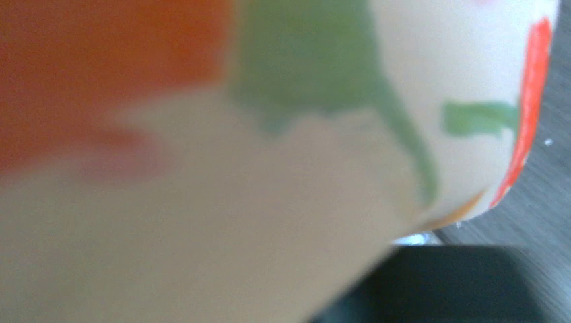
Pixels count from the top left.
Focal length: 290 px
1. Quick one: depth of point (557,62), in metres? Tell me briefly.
Point (557,62) appears at a camera distance of 0.106m.
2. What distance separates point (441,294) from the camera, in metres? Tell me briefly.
From where the picture was taken, point (441,294) is about 0.031m away.
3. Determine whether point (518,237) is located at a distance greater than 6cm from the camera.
Yes
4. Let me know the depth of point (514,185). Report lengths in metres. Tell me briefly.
Seen from the camera, point (514,185) lies at a depth of 0.124m.
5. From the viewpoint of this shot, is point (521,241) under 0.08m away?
No
